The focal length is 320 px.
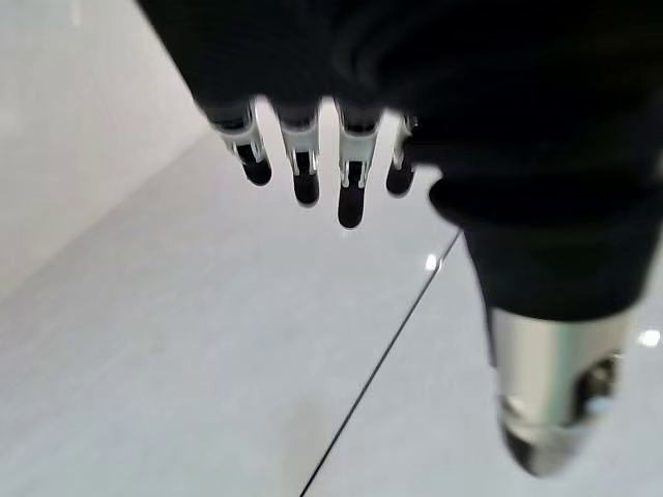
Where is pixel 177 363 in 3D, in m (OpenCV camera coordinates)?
(-0.303, 0.182, 0.613)

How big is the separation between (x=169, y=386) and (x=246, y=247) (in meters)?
0.344

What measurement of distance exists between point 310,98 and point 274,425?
1.716 feet

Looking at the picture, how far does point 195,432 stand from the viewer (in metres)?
0.525

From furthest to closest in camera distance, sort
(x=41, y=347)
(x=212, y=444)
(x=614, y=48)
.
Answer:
(x=41, y=347) > (x=212, y=444) > (x=614, y=48)

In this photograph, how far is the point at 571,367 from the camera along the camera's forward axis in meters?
0.098

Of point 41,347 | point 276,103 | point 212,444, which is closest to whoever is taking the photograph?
point 276,103

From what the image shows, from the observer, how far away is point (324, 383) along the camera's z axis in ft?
1.767

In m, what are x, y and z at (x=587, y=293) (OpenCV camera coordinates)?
(0.071, 0.007, 0.092)

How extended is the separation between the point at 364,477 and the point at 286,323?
29.0 centimetres

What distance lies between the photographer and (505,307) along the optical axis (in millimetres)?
108

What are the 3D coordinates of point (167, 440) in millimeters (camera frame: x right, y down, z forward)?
(-275, 278, 523)

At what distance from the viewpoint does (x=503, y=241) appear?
0.319ft

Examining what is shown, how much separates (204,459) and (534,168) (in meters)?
0.578

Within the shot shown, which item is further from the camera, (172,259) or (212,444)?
(172,259)

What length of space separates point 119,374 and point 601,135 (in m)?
0.758

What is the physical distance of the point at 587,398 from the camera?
0.101m

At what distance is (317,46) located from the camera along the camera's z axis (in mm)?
66

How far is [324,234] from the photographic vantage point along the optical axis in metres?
0.778

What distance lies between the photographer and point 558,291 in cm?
9.4

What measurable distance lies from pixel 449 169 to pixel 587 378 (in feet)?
0.248

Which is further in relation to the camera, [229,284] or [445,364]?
[229,284]

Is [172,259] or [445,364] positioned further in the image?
[172,259]
